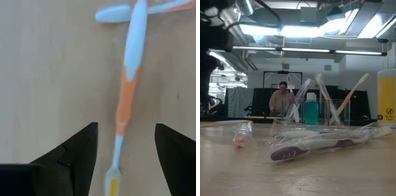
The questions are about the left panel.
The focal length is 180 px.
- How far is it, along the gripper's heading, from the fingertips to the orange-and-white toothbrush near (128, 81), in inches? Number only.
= 2.2
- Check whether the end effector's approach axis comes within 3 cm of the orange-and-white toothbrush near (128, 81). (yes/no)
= yes
